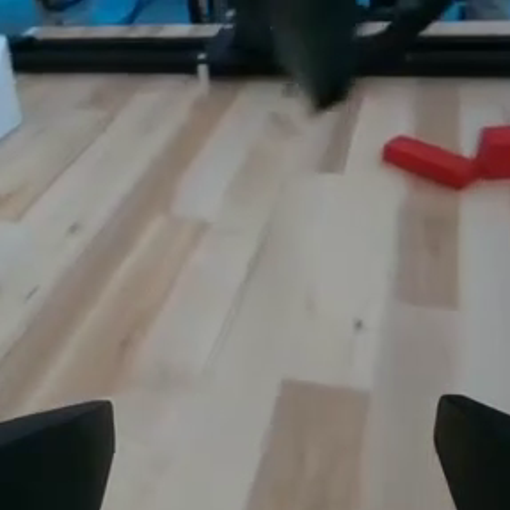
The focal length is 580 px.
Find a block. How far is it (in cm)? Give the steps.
Position in the image: (413, 155)
Edges: (386, 146), (475, 178)
Apparent size = √((475 − 386)² + (178 − 146)²) = 95 px
Real size ≈ 7.5 cm
Distance from the camera = focal length × real size ÷ apparent size = 580 × 7.5 ÷ 95 = 45.8 cm
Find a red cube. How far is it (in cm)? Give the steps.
Position in the image: (503, 143)
Edges: (502, 127), (502, 178)
Apparent size = 178 − 127 = 51 px
Real size ≈ 3.8 cm
Distance from the camera = focal length × real size ÷ apparent size = 580 × 3.8 ÷ 51 = 43.2 cm
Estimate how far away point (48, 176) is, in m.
0.513
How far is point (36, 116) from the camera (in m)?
0.619
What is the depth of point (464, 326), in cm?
33.0
